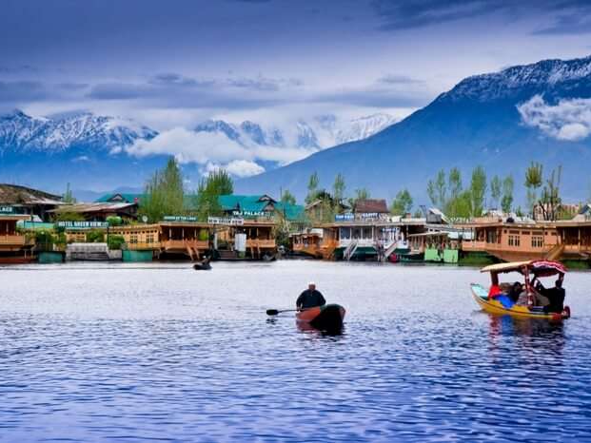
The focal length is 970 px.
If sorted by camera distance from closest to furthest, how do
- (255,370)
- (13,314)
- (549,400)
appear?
(549,400), (255,370), (13,314)

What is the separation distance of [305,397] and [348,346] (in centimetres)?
1052

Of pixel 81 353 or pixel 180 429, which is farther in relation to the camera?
pixel 81 353

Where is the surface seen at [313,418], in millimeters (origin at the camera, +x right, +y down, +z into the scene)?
(437, 4773, 23419)

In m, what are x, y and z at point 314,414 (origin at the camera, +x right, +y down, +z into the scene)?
(0.47, 4.77, 23.86)

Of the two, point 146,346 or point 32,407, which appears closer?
point 32,407

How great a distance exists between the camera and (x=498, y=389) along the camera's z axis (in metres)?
27.2

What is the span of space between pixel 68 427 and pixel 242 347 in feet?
45.7

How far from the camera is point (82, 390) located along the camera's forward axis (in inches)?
1066

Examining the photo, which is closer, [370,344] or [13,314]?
[370,344]

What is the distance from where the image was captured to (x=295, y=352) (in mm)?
34657

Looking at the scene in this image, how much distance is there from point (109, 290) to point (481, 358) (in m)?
40.7

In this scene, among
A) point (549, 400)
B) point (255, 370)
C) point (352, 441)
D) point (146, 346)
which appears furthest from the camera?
point (146, 346)

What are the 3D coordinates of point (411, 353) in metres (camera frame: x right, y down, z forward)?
(4.14, 4.71, 34.56)

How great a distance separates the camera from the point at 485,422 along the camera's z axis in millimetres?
22952

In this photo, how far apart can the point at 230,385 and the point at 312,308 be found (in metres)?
14.6

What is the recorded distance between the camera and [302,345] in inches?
1442

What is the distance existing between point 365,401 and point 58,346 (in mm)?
15402

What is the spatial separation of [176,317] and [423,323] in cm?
1227

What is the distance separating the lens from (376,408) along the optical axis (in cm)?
2456

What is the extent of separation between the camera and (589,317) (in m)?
48.9

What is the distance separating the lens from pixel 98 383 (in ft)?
92.3

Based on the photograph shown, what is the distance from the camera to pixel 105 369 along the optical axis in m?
30.7
